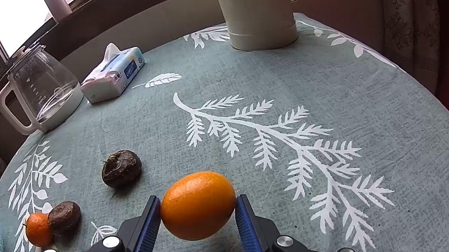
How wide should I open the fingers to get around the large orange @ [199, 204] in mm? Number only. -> 44
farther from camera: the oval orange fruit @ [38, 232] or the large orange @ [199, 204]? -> oval orange fruit
